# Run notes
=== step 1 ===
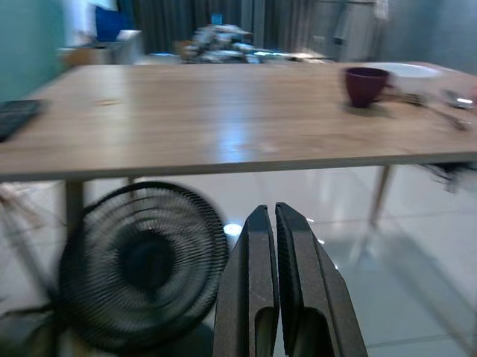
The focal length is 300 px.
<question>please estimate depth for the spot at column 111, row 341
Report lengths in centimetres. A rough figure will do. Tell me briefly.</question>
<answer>It's roughly 50 centimetres from the lens.</answer>
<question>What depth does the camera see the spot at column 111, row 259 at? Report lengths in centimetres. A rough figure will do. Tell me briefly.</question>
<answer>Around 50 centimetres.</answer>
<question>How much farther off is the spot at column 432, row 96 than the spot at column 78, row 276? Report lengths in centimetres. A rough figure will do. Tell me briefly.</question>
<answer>About 15 centimetres further away.</answer>
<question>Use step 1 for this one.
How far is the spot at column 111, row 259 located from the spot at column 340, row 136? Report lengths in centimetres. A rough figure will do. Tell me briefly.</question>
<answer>About 43 centimetres.</answer>
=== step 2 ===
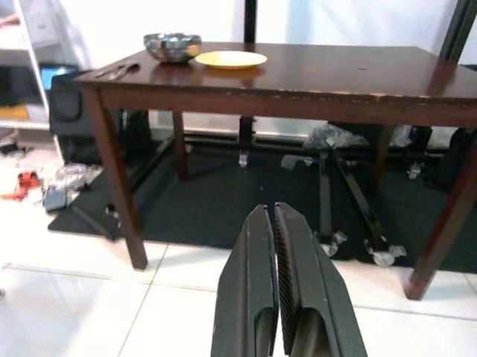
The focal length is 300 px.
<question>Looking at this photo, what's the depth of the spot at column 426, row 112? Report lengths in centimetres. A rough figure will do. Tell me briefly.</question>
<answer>It's about 61 centimetres away.</answer>
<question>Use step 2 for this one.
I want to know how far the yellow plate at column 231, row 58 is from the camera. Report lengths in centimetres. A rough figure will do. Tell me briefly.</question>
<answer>85 centimetres or so.</answer>
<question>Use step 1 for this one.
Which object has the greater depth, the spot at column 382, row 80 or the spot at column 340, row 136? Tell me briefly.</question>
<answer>The farther one is the spot at column 382, row 80.</answer>
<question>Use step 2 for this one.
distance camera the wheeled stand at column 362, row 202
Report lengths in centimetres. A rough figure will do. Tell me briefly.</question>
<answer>That's 118 centimetres.</answer>
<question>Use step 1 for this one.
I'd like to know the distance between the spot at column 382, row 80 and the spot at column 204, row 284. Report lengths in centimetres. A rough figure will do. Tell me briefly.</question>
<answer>Best guess: 50 centimetres.</answer>
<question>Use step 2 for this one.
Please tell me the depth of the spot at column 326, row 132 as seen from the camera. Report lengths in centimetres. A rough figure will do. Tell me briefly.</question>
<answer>It's 161 centimetres away.</answer>
